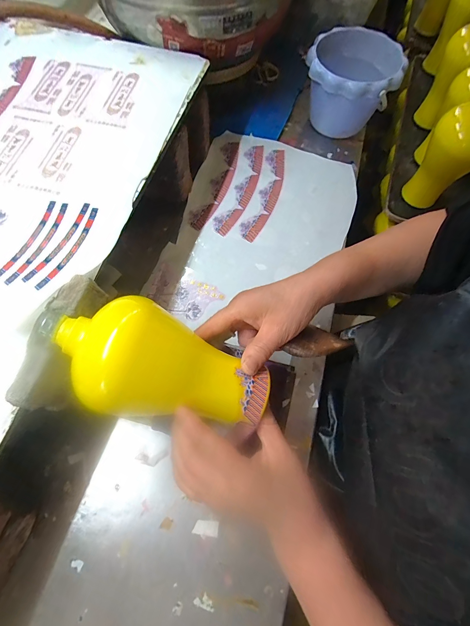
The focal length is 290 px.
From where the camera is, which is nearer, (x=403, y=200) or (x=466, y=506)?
(x=466, y=506)

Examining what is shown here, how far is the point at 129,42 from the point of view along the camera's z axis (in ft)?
1.454

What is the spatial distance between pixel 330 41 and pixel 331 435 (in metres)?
0.682

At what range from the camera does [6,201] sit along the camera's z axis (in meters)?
0.337

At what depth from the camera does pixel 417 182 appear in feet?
1.943

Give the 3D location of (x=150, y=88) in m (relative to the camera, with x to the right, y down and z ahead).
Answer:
(-0.115, -0.308, 0.404)

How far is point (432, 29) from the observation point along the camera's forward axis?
142.4 cm

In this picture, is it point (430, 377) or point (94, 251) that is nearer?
point (430, 377)

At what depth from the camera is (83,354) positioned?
0.797ft

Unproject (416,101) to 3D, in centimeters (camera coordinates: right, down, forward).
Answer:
(47.3, -55.2, 77.0)

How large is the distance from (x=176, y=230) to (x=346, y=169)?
33.9 centimetres

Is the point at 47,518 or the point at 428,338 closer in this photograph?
the point at 428,338

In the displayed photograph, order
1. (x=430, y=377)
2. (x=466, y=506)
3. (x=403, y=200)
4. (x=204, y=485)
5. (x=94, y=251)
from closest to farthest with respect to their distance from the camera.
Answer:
1. (x=466, y=506)
2. (x=430, y=377)
3. (x=204, y=485)
4. (x=94, y=251)
5. (x=403, y=200)

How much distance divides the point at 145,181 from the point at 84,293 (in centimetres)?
16.3

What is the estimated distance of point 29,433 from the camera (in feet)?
1.151

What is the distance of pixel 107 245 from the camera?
1.036ft

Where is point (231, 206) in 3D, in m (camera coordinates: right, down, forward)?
(-0.006, -0.181, 0.503)

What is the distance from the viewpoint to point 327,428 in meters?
0.383

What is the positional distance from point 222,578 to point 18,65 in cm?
71.8

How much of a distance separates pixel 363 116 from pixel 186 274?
0.424 m

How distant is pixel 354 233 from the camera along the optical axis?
0.926 m

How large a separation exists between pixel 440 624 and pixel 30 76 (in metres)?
0.734

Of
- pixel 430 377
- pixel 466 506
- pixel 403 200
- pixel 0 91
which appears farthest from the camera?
pixel 403 200
